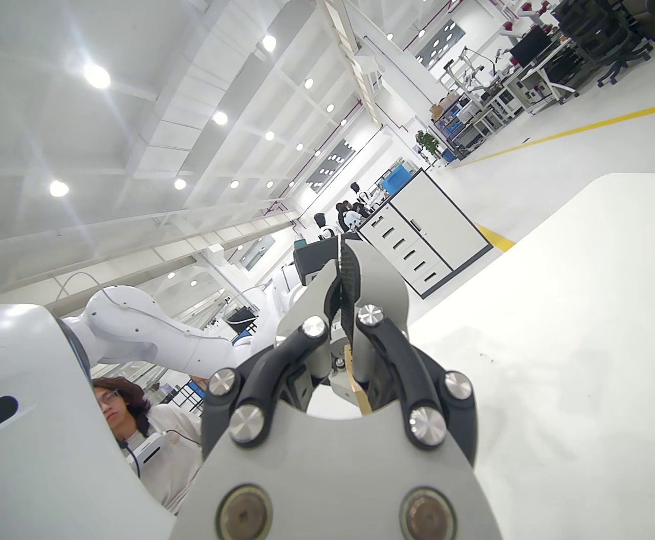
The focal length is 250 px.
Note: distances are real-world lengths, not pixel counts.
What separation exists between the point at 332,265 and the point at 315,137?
666.2 cm

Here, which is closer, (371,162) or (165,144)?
(165,144)

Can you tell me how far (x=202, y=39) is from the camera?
255.8 cm

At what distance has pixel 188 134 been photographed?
334.5 centimetres

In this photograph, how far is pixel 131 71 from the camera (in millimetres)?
2425

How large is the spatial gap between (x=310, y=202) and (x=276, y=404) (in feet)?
20.749

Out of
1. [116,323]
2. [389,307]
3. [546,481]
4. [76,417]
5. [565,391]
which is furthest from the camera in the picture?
[116,323]

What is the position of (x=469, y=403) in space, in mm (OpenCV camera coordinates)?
(38, 40, 63)

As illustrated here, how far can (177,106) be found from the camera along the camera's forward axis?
292.1 centimetres

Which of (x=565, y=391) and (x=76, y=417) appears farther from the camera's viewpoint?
(x=76, y=417)

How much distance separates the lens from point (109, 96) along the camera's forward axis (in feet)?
8.068

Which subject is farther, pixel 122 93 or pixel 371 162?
pixel 371 162

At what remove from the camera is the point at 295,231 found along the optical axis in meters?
6.101

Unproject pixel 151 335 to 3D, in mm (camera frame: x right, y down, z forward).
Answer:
(-349, 157, 466)

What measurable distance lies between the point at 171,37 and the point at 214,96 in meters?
0.780

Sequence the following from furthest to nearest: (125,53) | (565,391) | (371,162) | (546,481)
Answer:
(371,162), (125,53), (565,391), (546,481)

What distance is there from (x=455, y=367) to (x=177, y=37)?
3830 mm

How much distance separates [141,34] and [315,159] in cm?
435.7

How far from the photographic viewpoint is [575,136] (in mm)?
2222

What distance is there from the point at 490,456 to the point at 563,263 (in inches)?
11.30

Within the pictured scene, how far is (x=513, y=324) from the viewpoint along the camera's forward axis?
33.3 centimetres

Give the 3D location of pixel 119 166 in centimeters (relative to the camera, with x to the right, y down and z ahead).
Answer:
(-280.4, -120.6, 312.8)

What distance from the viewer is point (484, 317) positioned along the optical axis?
1.287 ft
